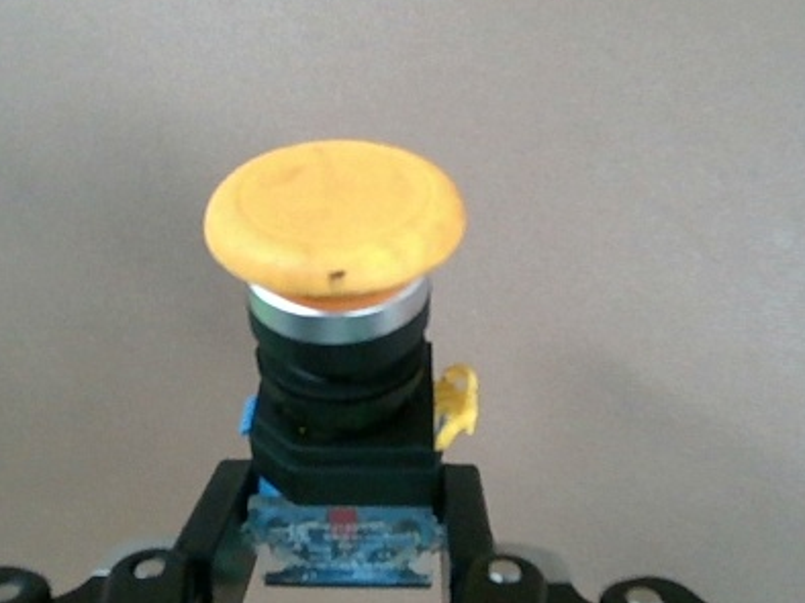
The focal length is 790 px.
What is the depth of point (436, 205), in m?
0.114
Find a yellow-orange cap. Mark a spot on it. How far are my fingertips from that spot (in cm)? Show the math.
Where the fingertips would meet: at (347, 539), depth: about 16.4 cm
Yellow-orange cap: at (338, 219), depth: about 11.1 cm
Ahead = object depth - fingertip depth = 11.1 - 16.4 = -5.3 cm
Right of the fingertips: about 0.2 cm
Down from the fingertips: about -6.5 cm
Distance = sqrt(ahead^2 + right^2 + down^2) = sqrt((-5.3)^2 + 0.2^2 + (-6.5)^2) = 8.4 cm
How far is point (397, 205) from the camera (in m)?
0.114
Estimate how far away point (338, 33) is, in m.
0.286
